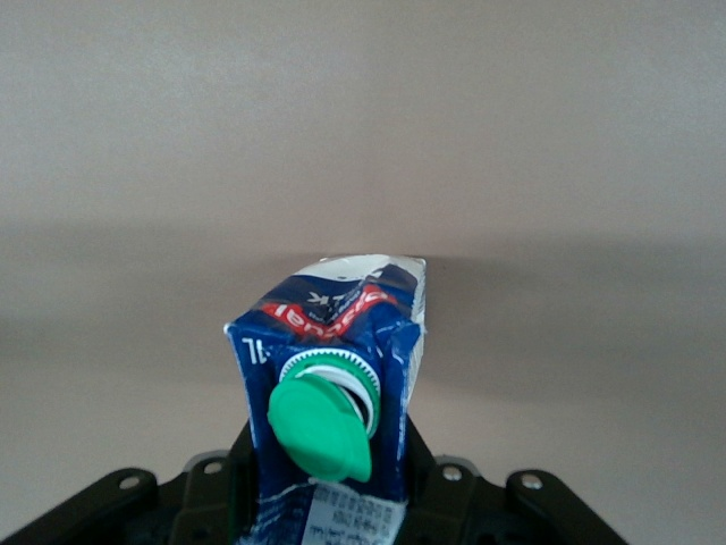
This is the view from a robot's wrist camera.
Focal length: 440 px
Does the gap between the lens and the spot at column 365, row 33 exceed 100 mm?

yes

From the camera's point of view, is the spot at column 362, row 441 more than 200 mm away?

no

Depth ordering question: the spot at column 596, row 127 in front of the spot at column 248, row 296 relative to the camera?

yes

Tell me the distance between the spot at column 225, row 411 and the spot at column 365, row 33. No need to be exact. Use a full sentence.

Between the spot at column 225, row 411 and the spot at column 365, row 33, the distance is 301 mm.

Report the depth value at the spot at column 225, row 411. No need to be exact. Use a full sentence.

The picture puts the spot at column 225, row 411 at a depth of 360 mm.

